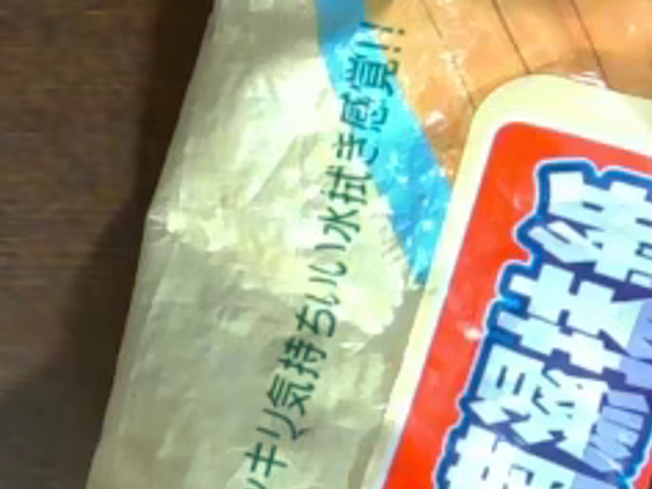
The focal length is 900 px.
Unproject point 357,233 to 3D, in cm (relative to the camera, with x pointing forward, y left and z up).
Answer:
(13.9, -0.4, 0.2)

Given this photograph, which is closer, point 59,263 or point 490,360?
point 490,360

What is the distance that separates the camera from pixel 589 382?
0.470ft

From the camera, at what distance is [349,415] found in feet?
0.49

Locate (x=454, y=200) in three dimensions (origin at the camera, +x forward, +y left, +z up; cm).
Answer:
(13.7, -1.8, 0.7)

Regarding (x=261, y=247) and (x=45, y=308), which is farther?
(x=45, y=308)

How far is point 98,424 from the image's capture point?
7.16 inches

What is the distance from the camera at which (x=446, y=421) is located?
0.15 m

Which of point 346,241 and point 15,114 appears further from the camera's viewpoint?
point 15,114

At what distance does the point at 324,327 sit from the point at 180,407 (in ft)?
0.09

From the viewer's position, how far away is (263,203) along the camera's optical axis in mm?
137

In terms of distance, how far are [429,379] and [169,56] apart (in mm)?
71

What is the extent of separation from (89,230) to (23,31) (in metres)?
0.04

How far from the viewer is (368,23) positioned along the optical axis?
130 millimetres

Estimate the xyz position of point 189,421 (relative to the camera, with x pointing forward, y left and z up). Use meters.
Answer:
(0.147, 0.023, -0.029)

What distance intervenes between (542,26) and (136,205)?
80mm

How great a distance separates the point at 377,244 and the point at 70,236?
6.4cm

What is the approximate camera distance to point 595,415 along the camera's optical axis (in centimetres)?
14.5

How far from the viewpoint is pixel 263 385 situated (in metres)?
0.14

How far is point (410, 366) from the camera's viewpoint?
147 millimetres

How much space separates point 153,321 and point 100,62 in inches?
1.94
